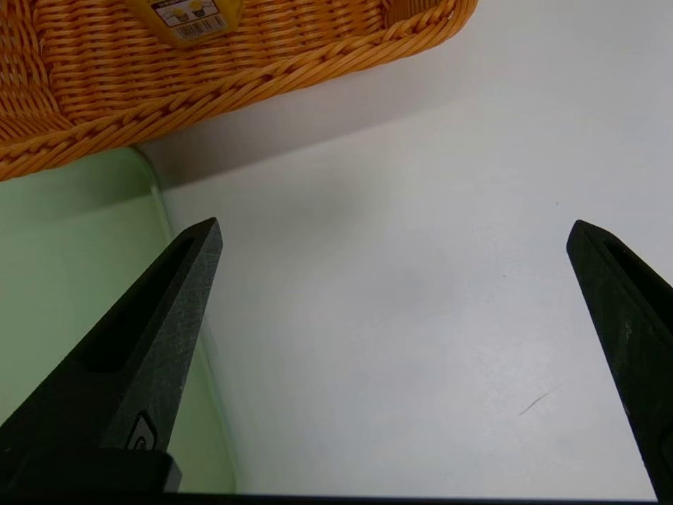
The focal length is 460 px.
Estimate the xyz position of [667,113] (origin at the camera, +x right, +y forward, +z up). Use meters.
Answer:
(0.220, 0.293, 0.092)

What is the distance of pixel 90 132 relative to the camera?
22.8 cm

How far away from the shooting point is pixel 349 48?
22.0 cm

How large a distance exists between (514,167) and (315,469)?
241mm

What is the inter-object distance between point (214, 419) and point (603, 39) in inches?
14.35

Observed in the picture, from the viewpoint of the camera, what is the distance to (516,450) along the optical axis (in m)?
0.294

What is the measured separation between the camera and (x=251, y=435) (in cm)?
30.6

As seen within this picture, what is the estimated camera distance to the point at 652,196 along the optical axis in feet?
0.958

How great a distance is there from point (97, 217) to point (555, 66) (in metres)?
0.327

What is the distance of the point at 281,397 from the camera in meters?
0.305

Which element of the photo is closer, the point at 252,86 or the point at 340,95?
the point at 252,86

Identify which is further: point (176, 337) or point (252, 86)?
point (252, 86)

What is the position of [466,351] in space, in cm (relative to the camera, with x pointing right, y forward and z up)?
(8.6, 29.8, -6.5)

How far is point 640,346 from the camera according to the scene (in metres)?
0.081

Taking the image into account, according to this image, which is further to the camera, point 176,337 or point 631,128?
point 631,128

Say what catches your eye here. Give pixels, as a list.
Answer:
- orange basket [111, 106]

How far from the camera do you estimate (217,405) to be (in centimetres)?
30.6

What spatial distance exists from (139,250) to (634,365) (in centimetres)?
29.8
